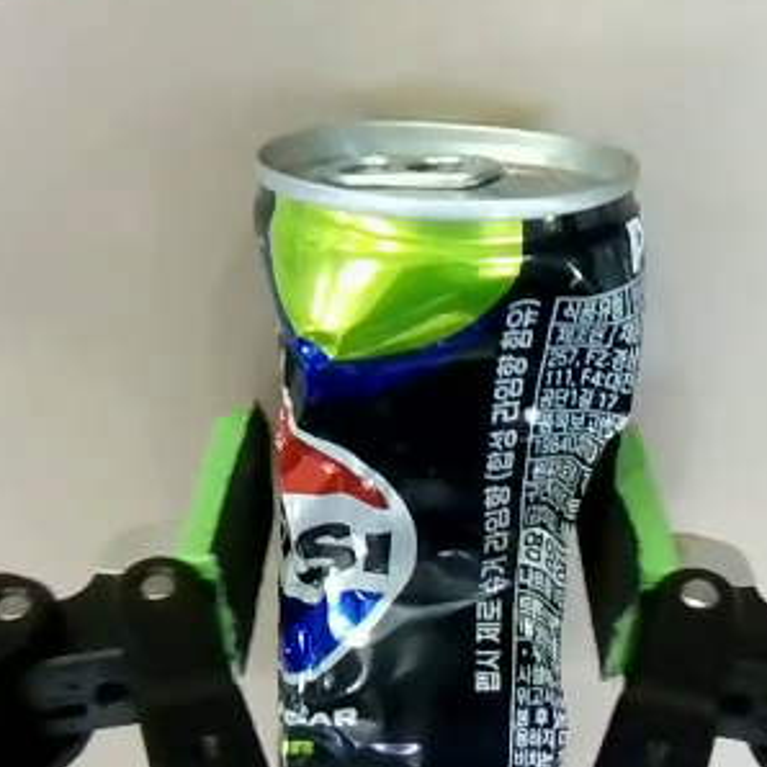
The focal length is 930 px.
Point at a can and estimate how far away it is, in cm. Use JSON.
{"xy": [454, 263], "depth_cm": 11.0}
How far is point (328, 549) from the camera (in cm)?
11.8
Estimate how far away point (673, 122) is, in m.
0.151
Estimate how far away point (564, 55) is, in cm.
14.8
